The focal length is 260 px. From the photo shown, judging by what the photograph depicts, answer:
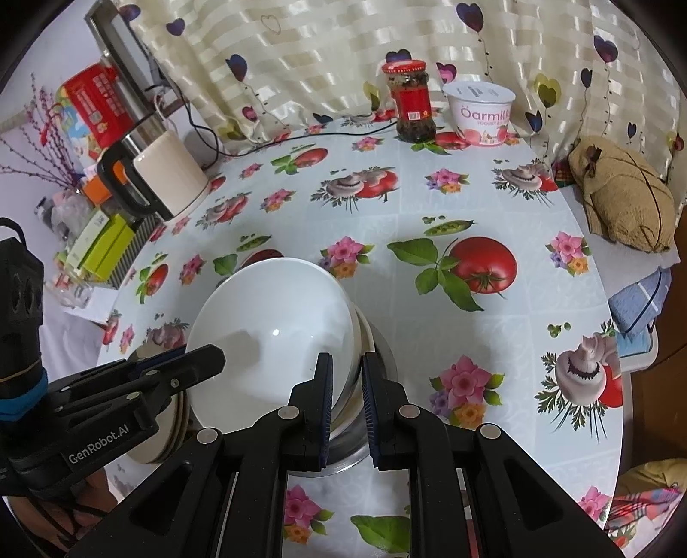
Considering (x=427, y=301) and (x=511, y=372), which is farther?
(x=427, y=301)

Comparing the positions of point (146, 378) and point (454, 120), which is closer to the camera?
point (146, 378)

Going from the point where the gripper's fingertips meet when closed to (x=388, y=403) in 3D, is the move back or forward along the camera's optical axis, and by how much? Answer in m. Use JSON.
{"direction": "back", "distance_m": 0.044}

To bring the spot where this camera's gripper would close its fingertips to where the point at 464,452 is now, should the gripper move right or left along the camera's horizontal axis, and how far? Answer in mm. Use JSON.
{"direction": "right", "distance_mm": 35}

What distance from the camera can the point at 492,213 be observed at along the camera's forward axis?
0.25 m

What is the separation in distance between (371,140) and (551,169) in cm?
41.9

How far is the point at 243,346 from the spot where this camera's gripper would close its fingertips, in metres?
0.08

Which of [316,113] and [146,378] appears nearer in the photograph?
[146,378]

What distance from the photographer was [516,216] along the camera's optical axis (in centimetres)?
23.7

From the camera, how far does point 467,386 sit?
175mm

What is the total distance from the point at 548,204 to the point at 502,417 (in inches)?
9.68

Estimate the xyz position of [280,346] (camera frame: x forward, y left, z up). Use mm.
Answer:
(179, 43, -38)

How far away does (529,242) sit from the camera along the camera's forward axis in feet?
0.71

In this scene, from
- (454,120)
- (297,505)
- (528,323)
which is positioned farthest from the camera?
(454,120)

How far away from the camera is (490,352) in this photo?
0.596ft

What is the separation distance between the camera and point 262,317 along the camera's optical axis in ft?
0.58

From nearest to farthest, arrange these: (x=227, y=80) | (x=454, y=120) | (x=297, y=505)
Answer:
(x=297, y=505), (x=454, y=120), (x=227, y=80)

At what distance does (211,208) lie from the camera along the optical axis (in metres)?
0.44

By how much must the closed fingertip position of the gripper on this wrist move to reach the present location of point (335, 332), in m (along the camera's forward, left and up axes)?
(0.031, 0.005, 0.012)

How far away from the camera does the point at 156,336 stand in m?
0.31

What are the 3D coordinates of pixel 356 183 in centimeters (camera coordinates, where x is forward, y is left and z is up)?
(34.0, -1.9, 14.9)

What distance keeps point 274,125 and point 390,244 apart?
17.55 inches

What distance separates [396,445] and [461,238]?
0.23 m

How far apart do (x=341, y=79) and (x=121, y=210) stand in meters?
0.59

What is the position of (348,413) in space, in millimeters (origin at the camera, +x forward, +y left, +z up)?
(126, -3, -63)

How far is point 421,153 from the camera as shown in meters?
0.34

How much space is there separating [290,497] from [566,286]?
30.6 centimetres
